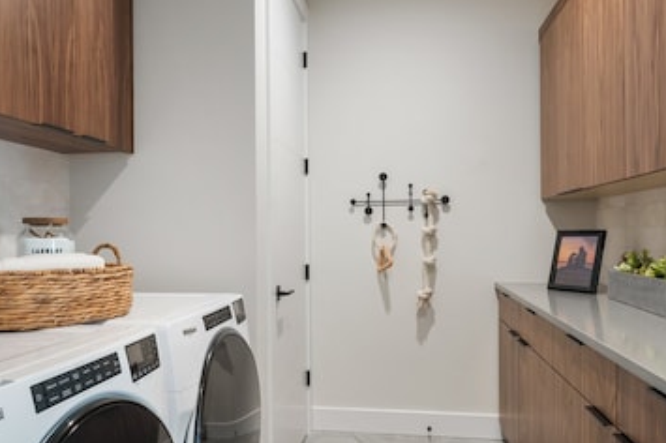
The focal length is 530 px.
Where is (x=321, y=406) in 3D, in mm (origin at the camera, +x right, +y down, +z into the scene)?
(-69, 1095, 3083)

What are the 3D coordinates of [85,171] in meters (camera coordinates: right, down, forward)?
(-0.99, -0.20, 2.09)

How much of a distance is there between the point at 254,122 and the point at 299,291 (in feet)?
3.85

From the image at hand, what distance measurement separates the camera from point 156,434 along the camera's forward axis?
1.08m

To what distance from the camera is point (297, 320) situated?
278cm

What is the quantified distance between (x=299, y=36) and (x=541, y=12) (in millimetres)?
1358

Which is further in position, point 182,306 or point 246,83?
point 246,83

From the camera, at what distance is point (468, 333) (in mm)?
3017

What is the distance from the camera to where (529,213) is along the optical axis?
2.99 metres

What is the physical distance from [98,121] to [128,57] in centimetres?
35

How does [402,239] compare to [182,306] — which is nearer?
[182,306]

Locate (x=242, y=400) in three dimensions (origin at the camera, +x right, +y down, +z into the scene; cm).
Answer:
(-27, 54, 157)

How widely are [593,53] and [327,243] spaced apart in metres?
1.65

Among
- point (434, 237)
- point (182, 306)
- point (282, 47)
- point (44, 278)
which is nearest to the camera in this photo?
point (44, 278)

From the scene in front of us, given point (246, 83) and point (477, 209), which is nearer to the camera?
point (246, 83)

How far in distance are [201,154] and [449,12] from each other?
5.99 ft

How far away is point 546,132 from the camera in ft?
9.31

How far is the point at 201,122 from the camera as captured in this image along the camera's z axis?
2.01m

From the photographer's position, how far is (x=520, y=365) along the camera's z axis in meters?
2.45

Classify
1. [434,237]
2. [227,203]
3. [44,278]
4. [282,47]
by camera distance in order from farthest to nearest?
[434,237] > [282,47] > [227,203] > [44,278]

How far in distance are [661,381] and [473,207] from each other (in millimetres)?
2010

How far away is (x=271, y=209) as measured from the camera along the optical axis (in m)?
2.21

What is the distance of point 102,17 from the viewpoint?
1.85m
